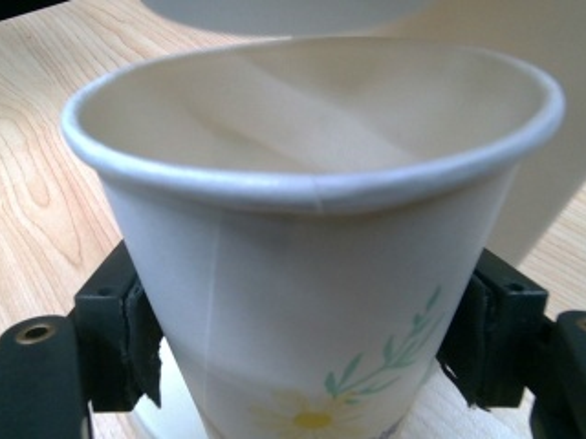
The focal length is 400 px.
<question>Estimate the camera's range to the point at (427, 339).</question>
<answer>0.07 metres</answer>
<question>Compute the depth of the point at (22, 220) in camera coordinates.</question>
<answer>0.19 metres</answer>
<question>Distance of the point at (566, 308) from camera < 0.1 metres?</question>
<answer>no</answer>
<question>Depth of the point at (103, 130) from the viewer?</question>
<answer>0.07 metres</answer>
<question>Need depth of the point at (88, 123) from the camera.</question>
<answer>0.06 metres</answer>
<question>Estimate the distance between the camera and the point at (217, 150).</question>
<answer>0.09 metres</answer>
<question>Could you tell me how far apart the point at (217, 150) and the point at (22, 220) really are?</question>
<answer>0.16 metres</answer>
